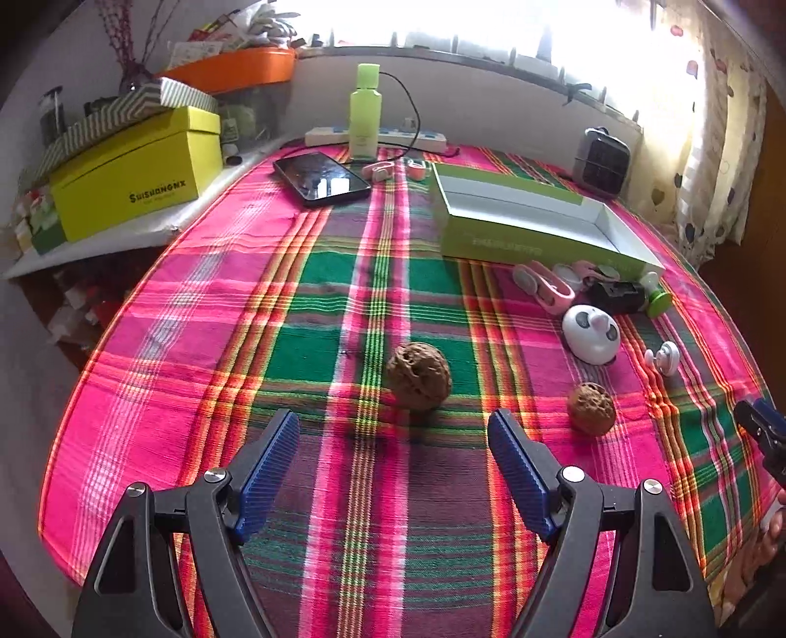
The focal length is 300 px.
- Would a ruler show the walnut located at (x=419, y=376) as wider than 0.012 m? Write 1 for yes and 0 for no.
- 1
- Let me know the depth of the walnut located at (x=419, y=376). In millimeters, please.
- about 128 mm
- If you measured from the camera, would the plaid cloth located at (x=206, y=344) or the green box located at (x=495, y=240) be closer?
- the plaid cloth
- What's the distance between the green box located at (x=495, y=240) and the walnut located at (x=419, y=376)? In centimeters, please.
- about 13.9 cm
